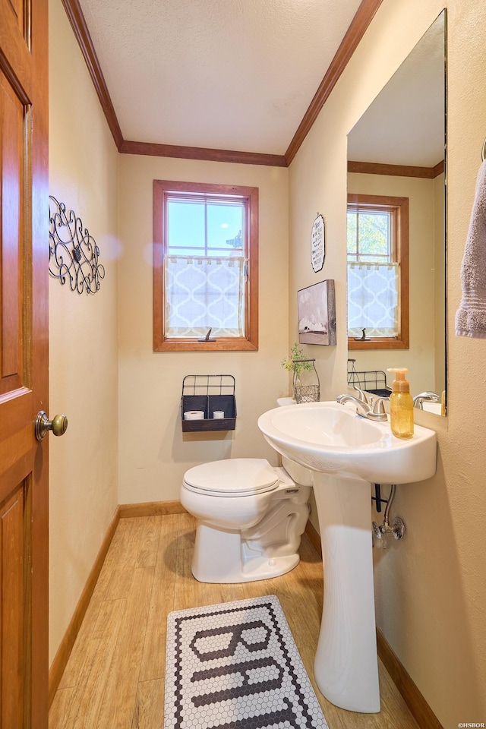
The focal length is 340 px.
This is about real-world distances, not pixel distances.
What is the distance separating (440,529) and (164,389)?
1.81 m

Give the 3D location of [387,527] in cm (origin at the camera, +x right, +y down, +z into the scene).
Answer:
(52, 58, 121)

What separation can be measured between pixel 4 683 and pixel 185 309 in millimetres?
2043

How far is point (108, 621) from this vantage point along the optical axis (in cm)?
147

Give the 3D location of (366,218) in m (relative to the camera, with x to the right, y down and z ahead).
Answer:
(0.51, -0.60, 1.40)

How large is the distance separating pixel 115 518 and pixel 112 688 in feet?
3.69

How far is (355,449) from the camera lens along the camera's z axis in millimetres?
929

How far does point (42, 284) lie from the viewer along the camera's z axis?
0.81 m

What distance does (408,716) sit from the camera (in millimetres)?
1091

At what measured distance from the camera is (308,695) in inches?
45.4

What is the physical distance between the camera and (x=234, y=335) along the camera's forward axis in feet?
8.14

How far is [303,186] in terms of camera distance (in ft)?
6.98

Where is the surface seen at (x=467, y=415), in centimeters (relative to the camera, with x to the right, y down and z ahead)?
(59, 13, 89)

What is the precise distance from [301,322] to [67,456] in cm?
145

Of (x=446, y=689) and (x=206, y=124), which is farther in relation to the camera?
(x=206, y=124)

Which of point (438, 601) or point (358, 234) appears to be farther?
point (358, 234)

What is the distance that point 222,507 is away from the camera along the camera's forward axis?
1600mm

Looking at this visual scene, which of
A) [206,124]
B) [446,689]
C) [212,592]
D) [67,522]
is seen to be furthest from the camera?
[206,124]

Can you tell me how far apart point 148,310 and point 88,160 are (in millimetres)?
960

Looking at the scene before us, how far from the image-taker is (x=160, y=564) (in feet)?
6.09

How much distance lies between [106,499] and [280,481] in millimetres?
1032

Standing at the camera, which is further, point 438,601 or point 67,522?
point 67,522

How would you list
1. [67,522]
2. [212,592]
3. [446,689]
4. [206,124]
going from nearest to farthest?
[446,689] < [67,522] < [212,592] < [206,124]
